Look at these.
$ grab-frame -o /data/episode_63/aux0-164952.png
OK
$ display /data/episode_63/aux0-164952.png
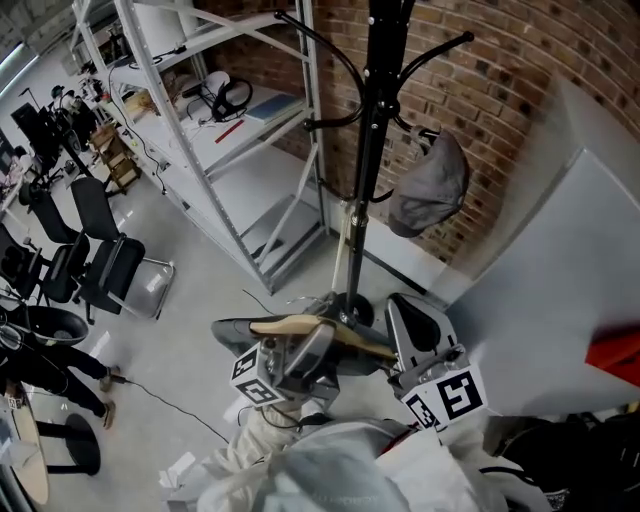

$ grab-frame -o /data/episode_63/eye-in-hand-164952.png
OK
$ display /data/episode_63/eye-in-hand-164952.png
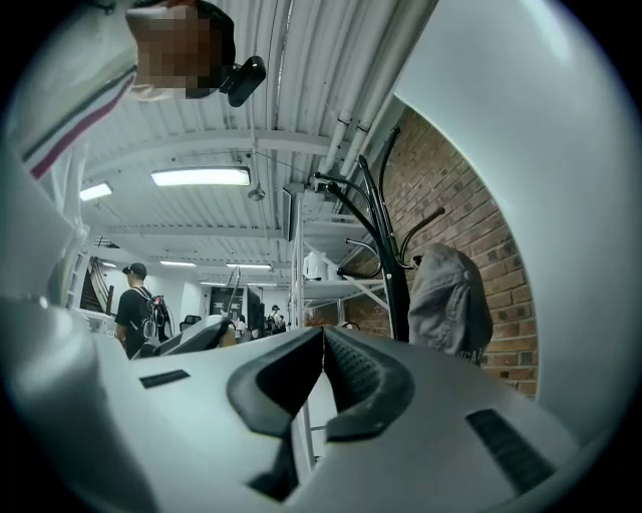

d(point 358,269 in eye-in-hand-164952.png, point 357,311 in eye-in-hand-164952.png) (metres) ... 0.47
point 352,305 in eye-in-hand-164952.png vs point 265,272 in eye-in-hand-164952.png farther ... point 265,272 in eye-in-hand-164952.png
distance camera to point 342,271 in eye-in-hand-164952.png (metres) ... 0.38
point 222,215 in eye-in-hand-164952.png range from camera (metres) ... 2.49
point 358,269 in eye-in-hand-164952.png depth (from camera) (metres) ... 1.59
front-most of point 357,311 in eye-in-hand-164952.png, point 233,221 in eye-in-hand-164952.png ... point 357,311 in eye-in-hand-164952.png
